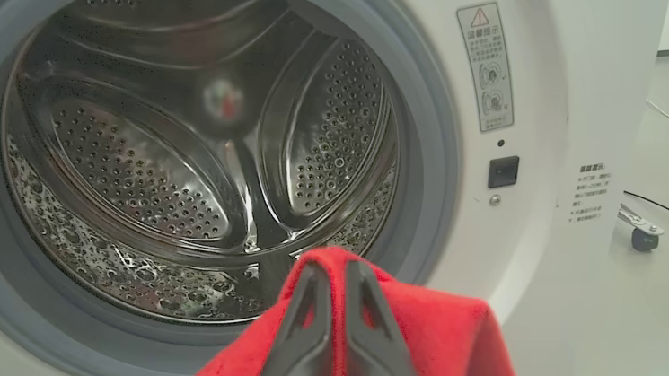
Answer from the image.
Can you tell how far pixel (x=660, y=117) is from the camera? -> Maybe 1.665 meters.
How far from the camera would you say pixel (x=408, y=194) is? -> It's about 0.298 meters away.
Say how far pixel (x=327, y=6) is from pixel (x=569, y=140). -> Somewhere around 0.169 meters.
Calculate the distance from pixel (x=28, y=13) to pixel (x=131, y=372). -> They're about 0.231 meters apart.
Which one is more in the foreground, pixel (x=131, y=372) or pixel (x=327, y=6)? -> I'd say pixel (x=327, y=6).
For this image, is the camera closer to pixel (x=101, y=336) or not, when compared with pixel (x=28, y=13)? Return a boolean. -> False
